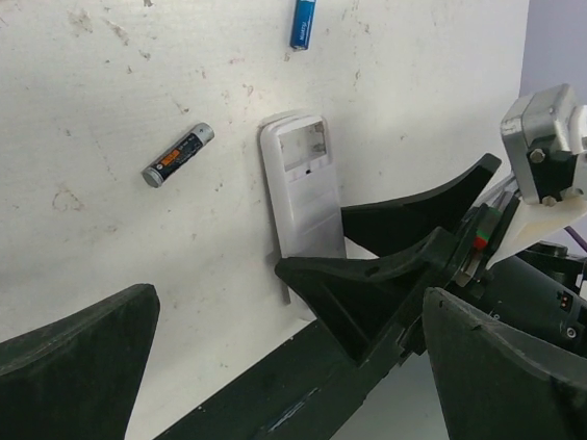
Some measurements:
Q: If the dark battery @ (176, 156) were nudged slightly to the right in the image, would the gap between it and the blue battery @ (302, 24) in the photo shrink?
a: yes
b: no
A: a
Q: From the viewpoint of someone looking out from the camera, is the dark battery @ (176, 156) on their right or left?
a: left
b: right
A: a
